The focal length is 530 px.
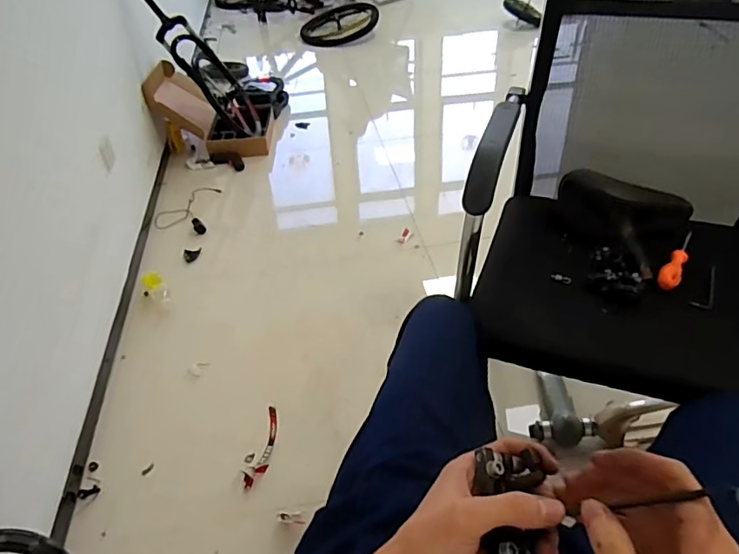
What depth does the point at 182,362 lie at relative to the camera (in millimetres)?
1392

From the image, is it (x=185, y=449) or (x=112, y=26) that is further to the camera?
(x=112, y=26)

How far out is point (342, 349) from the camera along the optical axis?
59.99 inches

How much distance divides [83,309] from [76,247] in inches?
6.78

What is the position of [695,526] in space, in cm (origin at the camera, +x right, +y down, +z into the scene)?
(17.0, 13.1, 27.9)

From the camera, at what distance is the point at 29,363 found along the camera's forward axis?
1.041m

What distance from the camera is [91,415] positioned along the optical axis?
1.226 metres

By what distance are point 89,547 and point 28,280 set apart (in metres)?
0.547

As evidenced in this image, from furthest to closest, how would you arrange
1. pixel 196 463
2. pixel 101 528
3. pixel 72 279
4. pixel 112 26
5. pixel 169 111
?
pixel 169 111, pixel 112 26, pixel 72 279, pixel 196 463, pixel 101 528

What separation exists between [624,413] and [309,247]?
3.493 feet

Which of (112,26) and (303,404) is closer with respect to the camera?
(303,404)

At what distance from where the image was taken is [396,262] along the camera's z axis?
1.709m

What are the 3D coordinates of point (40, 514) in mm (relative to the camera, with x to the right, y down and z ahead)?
(-603, 435, 977)

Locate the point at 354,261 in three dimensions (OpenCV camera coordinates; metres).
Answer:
(-0.050, -0.050, 1.740)

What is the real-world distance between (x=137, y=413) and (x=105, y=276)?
41.3 cm

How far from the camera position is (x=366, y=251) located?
5.738 ft

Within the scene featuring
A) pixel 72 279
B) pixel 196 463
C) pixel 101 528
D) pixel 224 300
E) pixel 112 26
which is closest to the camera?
pixel 101 528

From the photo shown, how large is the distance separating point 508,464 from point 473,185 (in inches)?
20.30

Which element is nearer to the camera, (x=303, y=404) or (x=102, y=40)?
(x=303, y=404)

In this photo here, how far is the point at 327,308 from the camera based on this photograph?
5.366 feet

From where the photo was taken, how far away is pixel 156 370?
1.369 metres

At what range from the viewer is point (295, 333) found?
1.537 meters

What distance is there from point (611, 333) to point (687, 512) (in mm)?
525
